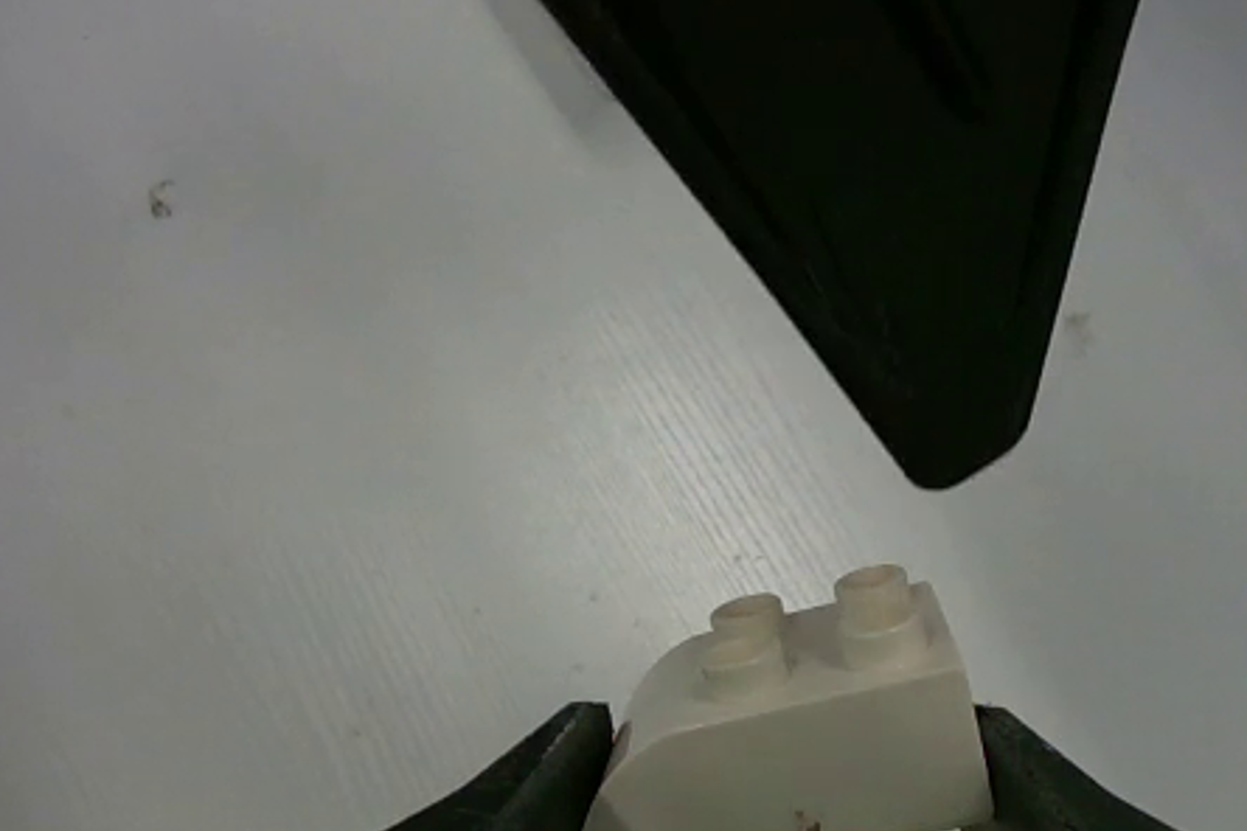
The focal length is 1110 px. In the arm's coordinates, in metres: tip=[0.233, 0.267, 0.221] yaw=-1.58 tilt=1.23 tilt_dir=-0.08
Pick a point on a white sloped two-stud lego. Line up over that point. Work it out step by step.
White sloped two-stud lego: at (796, 734)
Spot straight below the gripper: (782, 728)
Offset right in the image ≈ -0.003 m
Offset up in the image ≈ -0.007 m
Image right, in the arm's axes = (cos(yaw), sin(yaw)) = (cos(-1.58), sin(-1.58)) = (-0.009, -1.000)
Image up, in the arm's axes = (-sin(yaw), cos(yaw)) = (1.000, -0.009)
Move = offset right × image right + offset up × image up = -0.003 × (-0.009, -1.000) + (-0.007) × (1.000, -0.009) = (-0.007, 0.003) m
New position = tip + move = (0.233, 0.267) + (-0.007, 0.003) = (0.226, 0.270) m
Length of the move = √((-0.007)² + 0.003²) = 0.008 m
Lined up before the move (within 0.02 m)? 0.008 < 0.02, so yes
